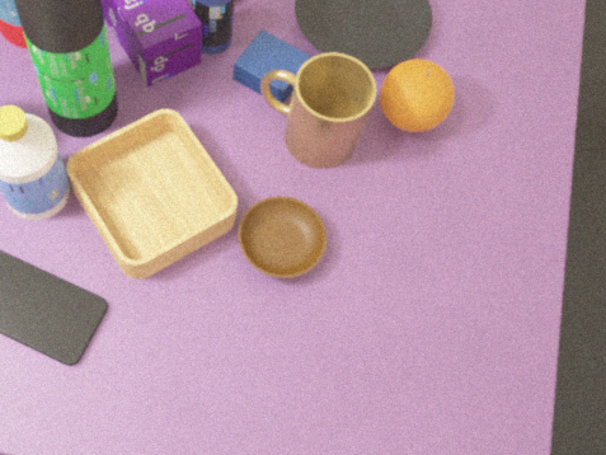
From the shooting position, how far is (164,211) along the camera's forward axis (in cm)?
78.5

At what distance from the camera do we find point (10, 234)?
29.74 inches

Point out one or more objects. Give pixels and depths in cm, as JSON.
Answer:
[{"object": "box", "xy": [149, 14], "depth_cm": 79.9}, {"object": "bowl", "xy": [282, 237], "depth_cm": 79.1}, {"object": "bottle", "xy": [26, 163], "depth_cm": 67.3}]

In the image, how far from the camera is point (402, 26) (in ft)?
3.015

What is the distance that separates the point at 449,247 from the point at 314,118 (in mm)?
200

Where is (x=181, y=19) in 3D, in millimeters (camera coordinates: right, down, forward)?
(-129, -221, 801)

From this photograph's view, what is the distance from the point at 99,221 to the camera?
0.731 meters

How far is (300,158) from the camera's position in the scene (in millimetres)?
826

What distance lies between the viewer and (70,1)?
2.073ft

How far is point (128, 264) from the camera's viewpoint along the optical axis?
721 millimetres

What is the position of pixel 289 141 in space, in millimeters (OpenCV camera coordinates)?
(-15, -92, 824)

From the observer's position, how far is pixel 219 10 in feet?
2.649
